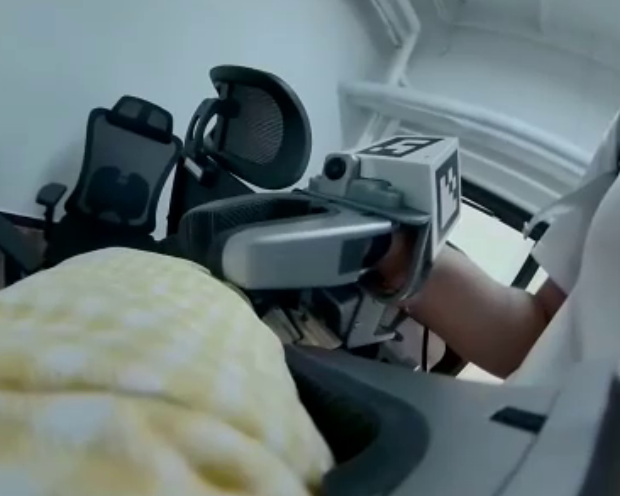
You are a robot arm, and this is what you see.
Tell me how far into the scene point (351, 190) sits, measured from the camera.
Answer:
18.1 centimetres
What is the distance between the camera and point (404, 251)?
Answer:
16.7 centimetres
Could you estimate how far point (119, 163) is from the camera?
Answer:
97.5 centimetres
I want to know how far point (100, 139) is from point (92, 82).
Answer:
42.6 centimetres
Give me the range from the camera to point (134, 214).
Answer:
111.4 centimetres
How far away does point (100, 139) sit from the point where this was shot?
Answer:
87.9 centimetres
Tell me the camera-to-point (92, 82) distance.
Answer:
87.8 centimetres
